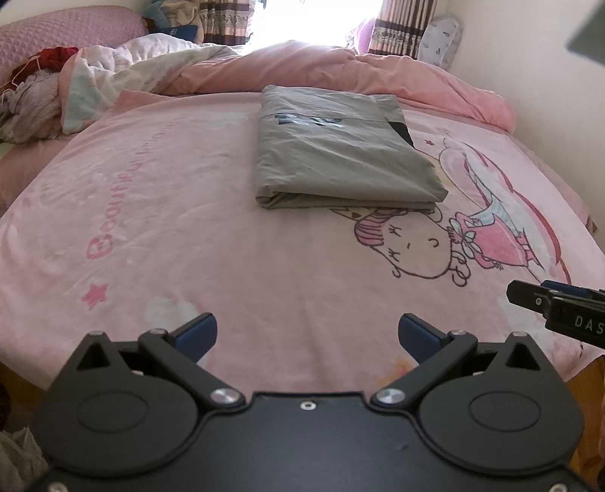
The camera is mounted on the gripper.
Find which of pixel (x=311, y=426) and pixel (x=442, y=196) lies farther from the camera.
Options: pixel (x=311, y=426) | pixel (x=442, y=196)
pixel (x=442, y=196)
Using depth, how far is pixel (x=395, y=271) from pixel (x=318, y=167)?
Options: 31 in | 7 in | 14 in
7 in
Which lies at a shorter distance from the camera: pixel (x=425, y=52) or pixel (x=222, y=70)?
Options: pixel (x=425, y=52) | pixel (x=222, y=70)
pixel (x=222, y=70)
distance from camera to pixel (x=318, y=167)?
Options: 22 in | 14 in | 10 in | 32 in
14 in
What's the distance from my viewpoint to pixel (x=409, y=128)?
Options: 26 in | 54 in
26 in
